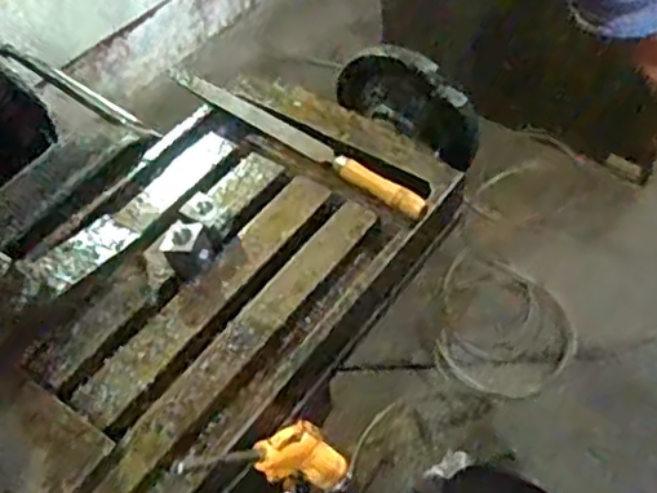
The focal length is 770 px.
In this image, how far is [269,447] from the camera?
48.9 centimetres

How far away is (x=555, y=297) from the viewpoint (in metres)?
1.574

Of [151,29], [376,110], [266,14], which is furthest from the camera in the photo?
[266,14]

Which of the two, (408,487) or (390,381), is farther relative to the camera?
(390,381)

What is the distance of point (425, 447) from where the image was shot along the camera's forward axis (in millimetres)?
1264

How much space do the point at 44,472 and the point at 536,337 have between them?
1234 millimetres

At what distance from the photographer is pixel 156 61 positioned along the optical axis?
6.909ft

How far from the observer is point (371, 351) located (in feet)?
4.991

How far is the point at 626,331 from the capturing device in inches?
60.11

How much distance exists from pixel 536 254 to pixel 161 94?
112.3 cm

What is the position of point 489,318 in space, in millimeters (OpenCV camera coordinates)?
(331, 147, 1580)

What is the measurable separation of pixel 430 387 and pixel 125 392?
1.066m

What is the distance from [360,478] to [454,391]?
332 mm

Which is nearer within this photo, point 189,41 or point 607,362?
point 607,362

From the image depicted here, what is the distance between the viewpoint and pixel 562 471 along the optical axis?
143.7 cm

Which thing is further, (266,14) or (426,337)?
(266,14)

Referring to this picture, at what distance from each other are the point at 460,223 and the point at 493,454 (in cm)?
48.0

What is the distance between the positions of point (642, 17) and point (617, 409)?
135.0 cm

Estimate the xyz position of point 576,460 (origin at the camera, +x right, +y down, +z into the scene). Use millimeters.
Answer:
(464, 400, 1445)

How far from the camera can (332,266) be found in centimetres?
56.7

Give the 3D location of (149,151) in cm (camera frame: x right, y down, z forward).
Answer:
(-15.5, -8.2, 65.9)

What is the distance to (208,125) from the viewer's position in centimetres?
69.8

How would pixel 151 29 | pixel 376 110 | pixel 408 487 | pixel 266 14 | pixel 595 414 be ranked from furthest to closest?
1. pixel 266 14
2. pixel 151 29
3. pixel 595 414
4. pixel 408 487
5. pixel 376 110
